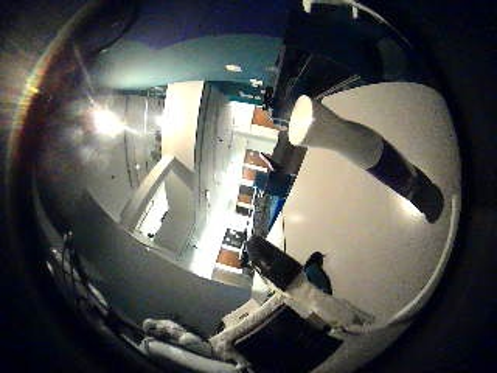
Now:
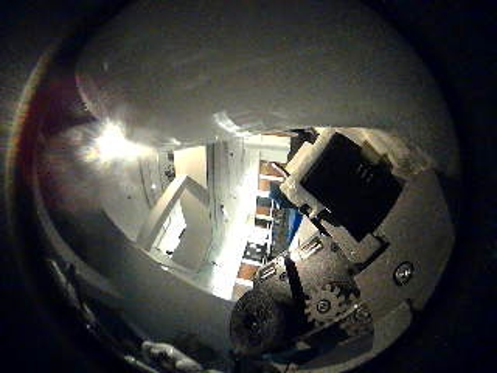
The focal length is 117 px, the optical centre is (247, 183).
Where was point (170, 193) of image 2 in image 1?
[155, 174]
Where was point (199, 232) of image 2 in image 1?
[183, 215]
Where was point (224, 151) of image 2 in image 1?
[212, 137]
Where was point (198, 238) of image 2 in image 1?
[181, 221]
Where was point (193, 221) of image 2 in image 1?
[177, 204]
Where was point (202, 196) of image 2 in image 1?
[188, 179]
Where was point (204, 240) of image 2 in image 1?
[186, 224]
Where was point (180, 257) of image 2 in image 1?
[163, 239]
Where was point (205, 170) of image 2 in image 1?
[193, 153]
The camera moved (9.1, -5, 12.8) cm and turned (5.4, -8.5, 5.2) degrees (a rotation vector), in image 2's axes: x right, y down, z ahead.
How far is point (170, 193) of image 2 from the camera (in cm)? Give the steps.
Same point in image 1: (155, 174)
Lens distortion: too large to triangulate
Depth by eye ≈ 331.5 cm
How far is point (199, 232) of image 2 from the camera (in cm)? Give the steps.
Same point in image 1: (183, 215)
Lens distortion: too large to triangulate
Depth by eye ≈ 400.7 cm
